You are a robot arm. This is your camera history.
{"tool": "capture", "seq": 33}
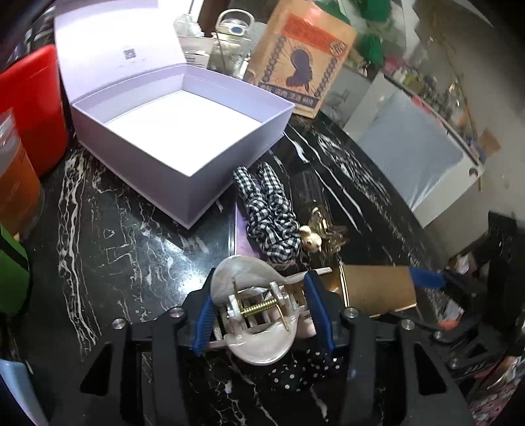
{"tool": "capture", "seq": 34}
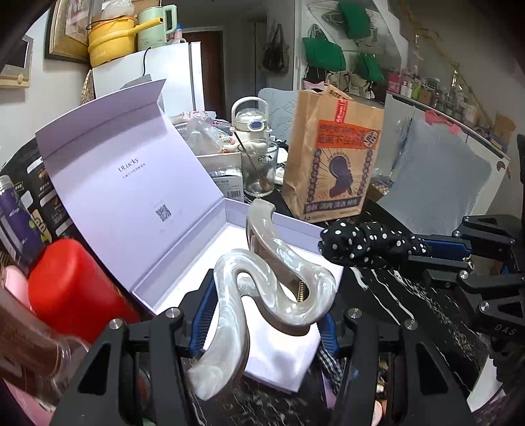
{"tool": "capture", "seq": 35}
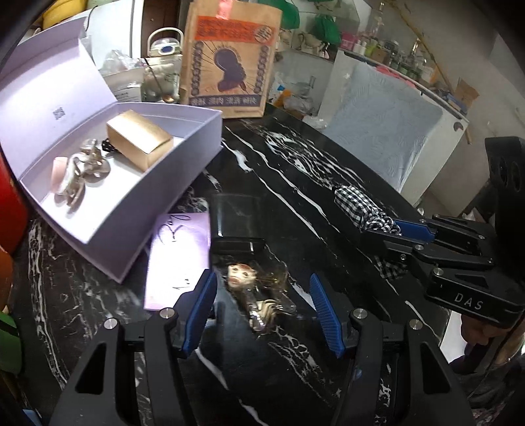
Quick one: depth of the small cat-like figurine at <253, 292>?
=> roughly 14.0 centimeters
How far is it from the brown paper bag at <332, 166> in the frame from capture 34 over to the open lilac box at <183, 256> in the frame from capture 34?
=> roughly 27.5 centimeters
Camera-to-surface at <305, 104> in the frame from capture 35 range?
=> roughly 166.1 centimeters
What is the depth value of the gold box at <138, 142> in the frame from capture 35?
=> roughly 18.9 centimeters
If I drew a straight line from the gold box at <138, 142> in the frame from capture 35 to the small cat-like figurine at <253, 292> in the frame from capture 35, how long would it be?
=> roughly 20.4 centimeters
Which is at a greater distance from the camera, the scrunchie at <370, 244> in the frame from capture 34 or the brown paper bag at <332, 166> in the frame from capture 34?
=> the brown paper bag
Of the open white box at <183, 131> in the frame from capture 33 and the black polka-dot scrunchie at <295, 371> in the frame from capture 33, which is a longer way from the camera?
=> the open white box
